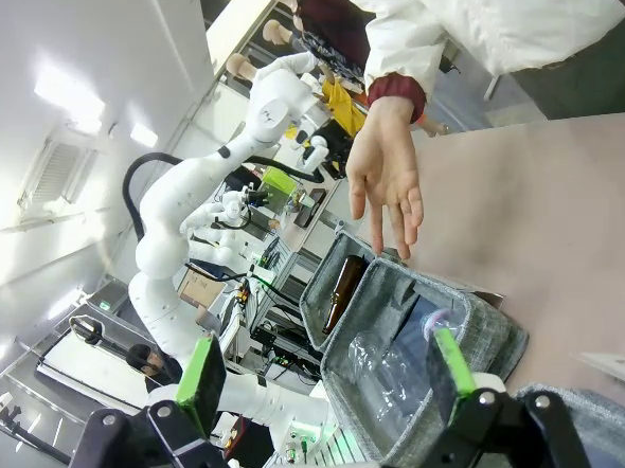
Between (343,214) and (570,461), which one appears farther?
(343,214)

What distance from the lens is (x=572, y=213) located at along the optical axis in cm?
41.1

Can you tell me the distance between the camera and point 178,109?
456.9 cm

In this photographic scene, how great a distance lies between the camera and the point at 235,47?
4684 mm

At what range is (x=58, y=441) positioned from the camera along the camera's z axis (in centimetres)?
251.0

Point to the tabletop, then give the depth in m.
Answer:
(577, 234), 0.389 m

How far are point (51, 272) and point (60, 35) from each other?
2.53m

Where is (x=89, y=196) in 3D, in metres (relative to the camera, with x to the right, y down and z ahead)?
(-2.233, -0.385, 3.410)

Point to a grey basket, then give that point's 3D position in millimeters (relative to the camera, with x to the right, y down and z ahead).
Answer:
(493, 334), at (192, 106, 370)

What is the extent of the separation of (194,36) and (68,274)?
9.849ft

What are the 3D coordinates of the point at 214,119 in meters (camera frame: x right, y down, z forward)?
(-1.423, -1.672, 5.316)

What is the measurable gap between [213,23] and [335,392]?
17.179ft

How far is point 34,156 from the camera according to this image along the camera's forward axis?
84.52 inches

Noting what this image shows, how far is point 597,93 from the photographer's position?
43.8 cm

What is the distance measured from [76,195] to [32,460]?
8.318 feet

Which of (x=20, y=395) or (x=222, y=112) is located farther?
(x=222, y=112)

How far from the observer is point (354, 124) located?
2.34 meters

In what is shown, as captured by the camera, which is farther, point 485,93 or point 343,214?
point 485,93

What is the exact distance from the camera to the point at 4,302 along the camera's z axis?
255.9 cm
